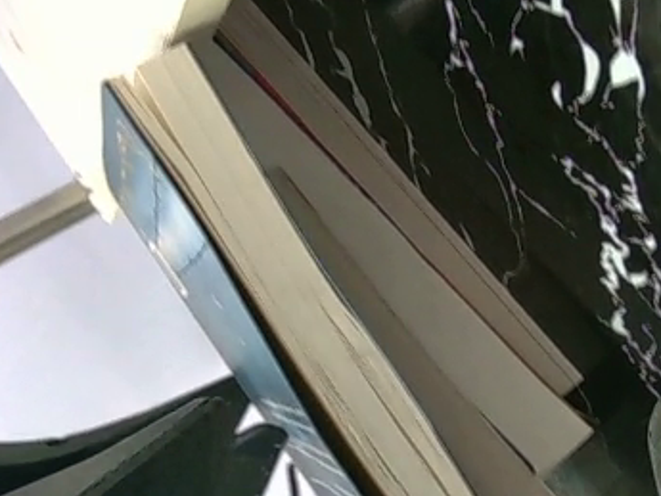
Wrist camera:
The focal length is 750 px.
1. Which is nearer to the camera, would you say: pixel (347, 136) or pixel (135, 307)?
Pixel (347, 136) is nearer.
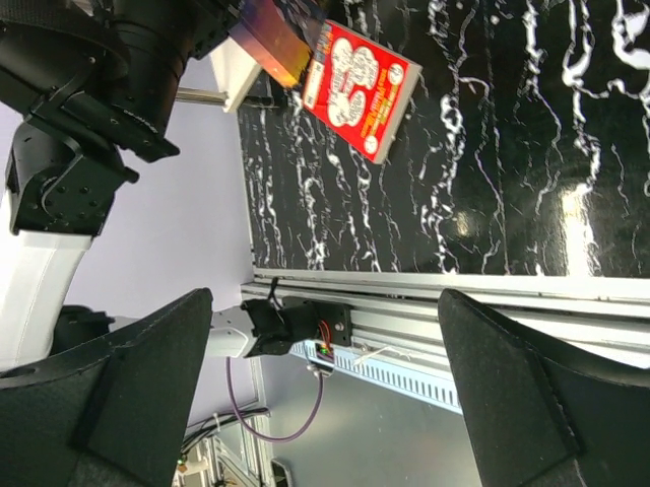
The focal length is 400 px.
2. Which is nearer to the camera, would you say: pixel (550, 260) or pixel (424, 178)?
Pixel (550, 260) is nearer.
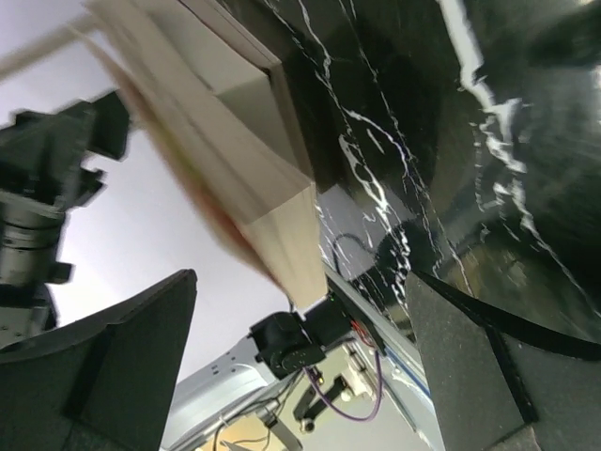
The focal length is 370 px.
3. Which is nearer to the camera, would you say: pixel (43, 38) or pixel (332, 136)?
Pixel (332, 136) is nearer.
